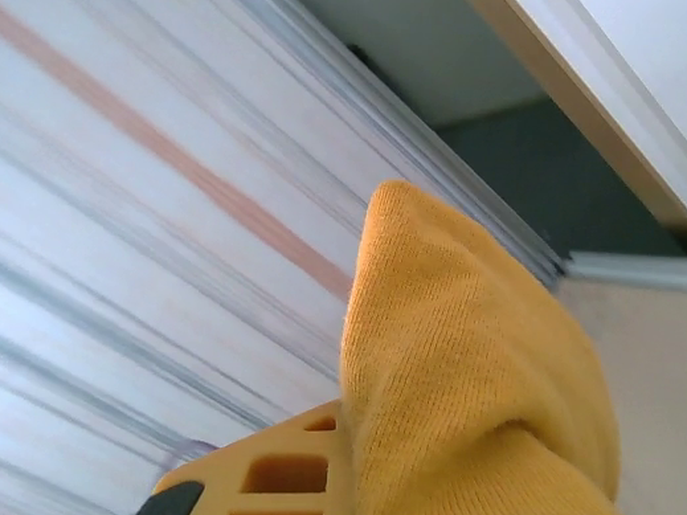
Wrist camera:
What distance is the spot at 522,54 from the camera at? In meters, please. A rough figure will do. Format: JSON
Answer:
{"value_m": 0.61}
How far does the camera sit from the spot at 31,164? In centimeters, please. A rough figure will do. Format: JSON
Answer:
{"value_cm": 61}
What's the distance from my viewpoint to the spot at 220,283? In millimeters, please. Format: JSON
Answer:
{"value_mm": 705}
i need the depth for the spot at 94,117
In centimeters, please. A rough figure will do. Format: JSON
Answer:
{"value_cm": 63}
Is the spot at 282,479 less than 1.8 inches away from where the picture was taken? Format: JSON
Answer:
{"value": false}
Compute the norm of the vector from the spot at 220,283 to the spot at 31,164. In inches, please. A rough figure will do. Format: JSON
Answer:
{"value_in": 10}
